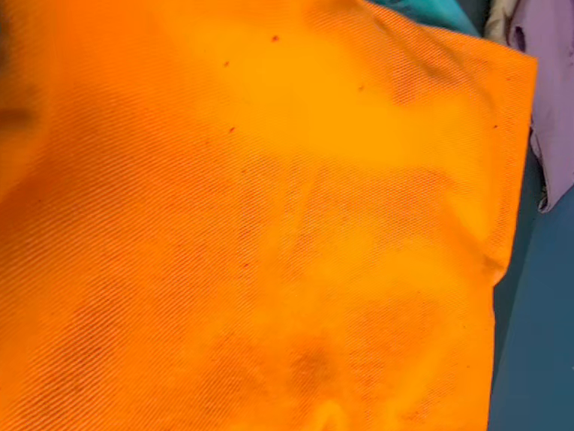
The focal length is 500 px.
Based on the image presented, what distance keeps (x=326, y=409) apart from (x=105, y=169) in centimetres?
14.5

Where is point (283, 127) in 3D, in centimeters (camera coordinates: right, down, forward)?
(-0.3, -3.4, 20.8)

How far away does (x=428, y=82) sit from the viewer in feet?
0.860

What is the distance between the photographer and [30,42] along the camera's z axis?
116 mm

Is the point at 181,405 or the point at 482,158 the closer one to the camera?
the point at 181,405

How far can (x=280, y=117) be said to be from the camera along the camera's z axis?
0.673 ft

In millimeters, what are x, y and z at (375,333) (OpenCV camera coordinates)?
(42, 55, 268)

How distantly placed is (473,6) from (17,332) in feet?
1.831

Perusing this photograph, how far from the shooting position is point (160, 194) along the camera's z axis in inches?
6.36

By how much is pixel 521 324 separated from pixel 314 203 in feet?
2.357

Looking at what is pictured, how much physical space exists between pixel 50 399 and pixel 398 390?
0.195 metres

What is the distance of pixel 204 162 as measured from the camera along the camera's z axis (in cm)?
17.8

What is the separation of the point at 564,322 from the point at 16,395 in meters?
0.844

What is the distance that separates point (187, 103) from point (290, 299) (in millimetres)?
96

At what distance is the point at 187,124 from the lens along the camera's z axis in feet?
0.555

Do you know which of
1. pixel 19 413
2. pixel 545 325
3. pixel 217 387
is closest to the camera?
pixel 19 413

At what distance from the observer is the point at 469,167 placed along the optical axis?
0.300 m

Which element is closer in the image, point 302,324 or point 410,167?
point 302,324

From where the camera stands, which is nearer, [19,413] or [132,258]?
[19,413]

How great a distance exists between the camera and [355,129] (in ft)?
0.782

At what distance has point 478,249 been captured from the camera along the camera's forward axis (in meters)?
0.318

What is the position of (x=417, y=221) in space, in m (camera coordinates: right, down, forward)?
(0.066, 0.003, 0.282)

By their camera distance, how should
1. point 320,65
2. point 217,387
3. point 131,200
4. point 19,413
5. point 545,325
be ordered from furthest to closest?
point 545,325, point 320,65, point 217,387, point 131,200, point 19,413
